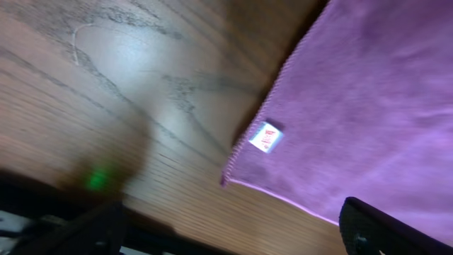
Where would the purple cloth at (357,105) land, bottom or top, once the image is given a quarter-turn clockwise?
bottom
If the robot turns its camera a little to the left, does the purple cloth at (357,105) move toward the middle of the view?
no
